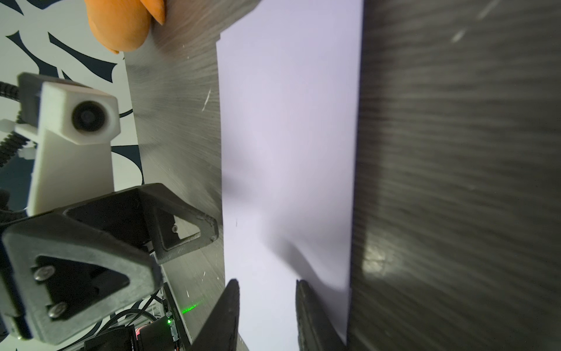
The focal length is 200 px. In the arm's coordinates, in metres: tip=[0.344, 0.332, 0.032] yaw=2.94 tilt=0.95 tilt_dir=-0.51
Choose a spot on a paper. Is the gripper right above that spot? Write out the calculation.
Paper: pixel (289, 51)
Going straight down, the gripper lands at: (287, 277)
Offset right in the picture ≈ 0.001 m
Offset up in the picture ≈ 0.098 m
Picture right, in the arm's axes = (cos(yaw), sin(yaw)) = (cos(2.94), sin(2.94)) = (-0.980, 0.200)
Picture up, in the arm's axes = (-sin(yaw), cos(yaw)) = (-0.200, -0.980)
Move = offset right × picture right + offset up × picture up = 0.001 × (-0.980, 0.200) + 0.098 × (-0.200, -0.980) = (-0.021, -0.096) m
Goal = tip + move = (0.344, 0.332) + (-0.021, -0.096) = (0.323, 0.236) m
Distance to move = √((-0.021)² + (-0.096)²) = 0.098 m
Lined up (within 0.02 m)? 0.098 ≥ 0.02, so no
